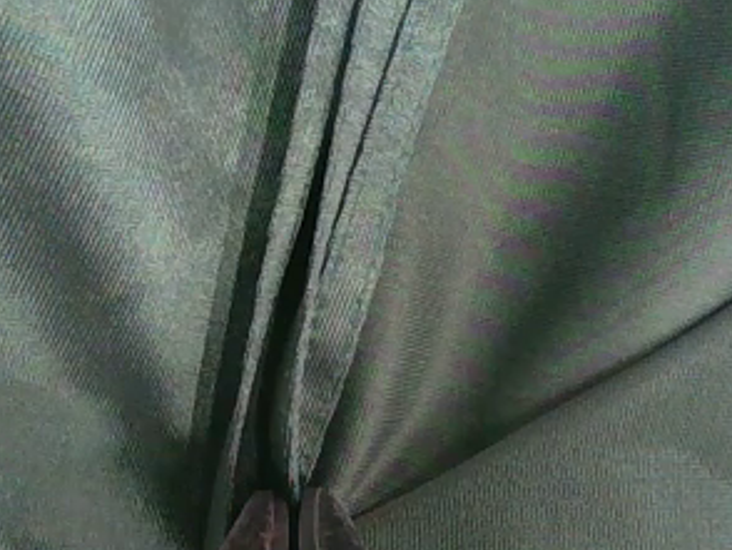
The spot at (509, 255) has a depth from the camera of 15.2 cm.
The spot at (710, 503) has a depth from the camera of 15.7 cm.
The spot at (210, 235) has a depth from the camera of 14.3 cm.
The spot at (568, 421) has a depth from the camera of 14.9 cm.
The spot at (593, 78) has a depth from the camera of 15.4 cm.
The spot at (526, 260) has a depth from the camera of 15.2 cm.
